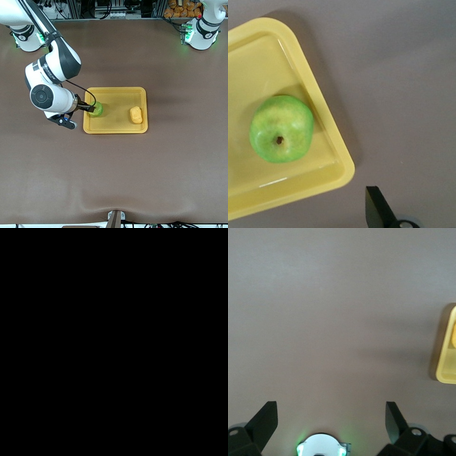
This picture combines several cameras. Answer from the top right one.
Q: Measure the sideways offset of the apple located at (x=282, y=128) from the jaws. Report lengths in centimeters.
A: left: 1.8 centimeters
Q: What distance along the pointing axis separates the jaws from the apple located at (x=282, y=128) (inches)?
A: 4.5 inches
